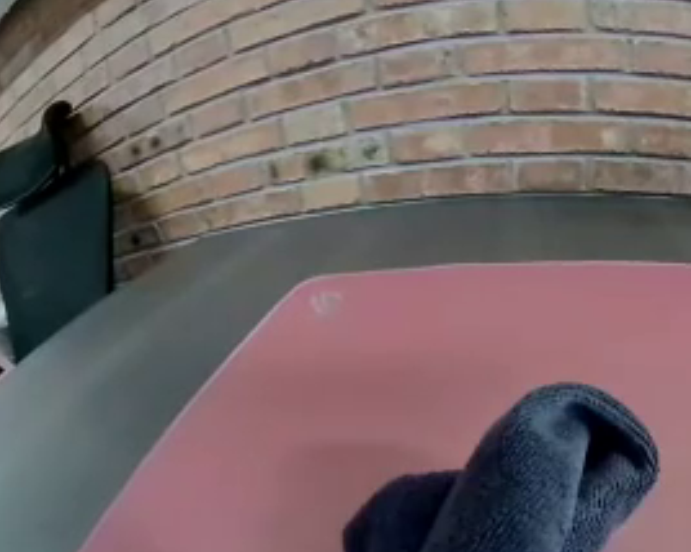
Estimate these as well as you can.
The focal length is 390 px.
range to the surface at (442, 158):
62.9 centimetres
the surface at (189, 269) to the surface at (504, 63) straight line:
54.8 centimetres
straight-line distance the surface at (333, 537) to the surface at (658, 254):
37.5 centimetres
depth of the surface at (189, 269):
61.9 centimetres
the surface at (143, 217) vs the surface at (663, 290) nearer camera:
the surface at (663, 290)
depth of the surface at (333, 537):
12.9 centimetres
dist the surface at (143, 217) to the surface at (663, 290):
97.5 centimetres
